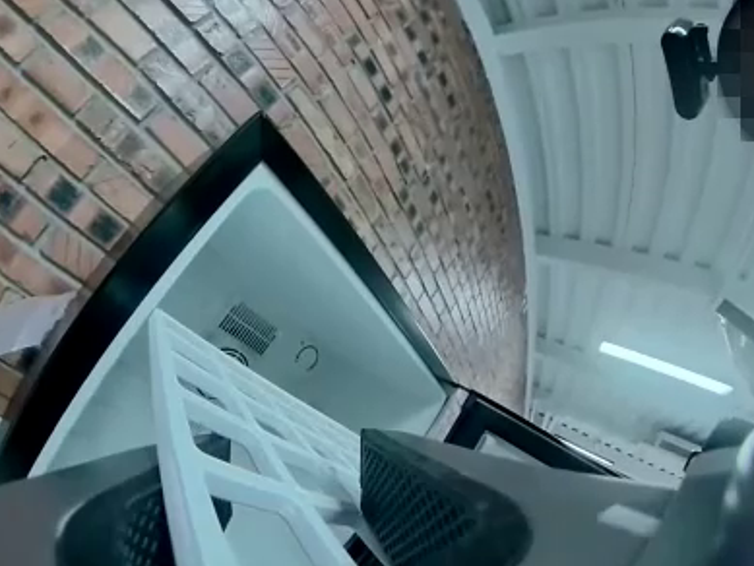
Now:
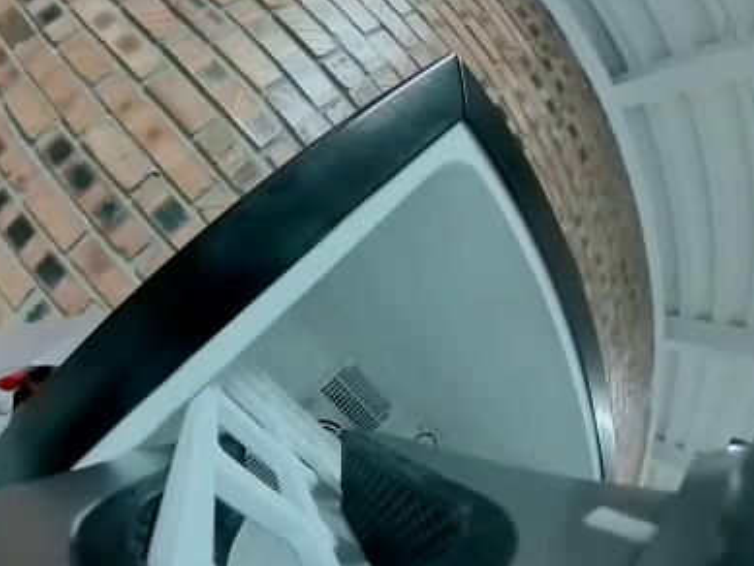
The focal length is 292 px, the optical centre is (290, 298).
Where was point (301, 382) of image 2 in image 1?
[201, 321]
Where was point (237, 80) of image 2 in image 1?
[113, 54]
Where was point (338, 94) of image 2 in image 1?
[211, 59]
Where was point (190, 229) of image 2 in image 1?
[85, 206]
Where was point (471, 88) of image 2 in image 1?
[272, 136]
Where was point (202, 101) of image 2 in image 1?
[81, 80]
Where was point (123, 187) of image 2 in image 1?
[14, 175]
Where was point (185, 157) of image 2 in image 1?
[69, 138]
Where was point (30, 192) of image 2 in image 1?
out of view
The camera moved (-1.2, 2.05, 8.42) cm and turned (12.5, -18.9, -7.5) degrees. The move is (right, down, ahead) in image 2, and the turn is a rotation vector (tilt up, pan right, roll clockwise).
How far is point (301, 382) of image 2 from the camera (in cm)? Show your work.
In image 1: (201, 321)
Lens distortion: small
Without the rotation = (201, 321) rotated by (-12.5, 18.9, 7.5) degrees = (292, 379)
Disparity in x = 292 − 301 = -9 px, too small to triangulate
Depth by eye ≈ 29.7 cm
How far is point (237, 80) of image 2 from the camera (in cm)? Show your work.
In image 1: (113, 54)
Lens distortion: too large to triangulate
Depth by eye ≈ 37.3 cm
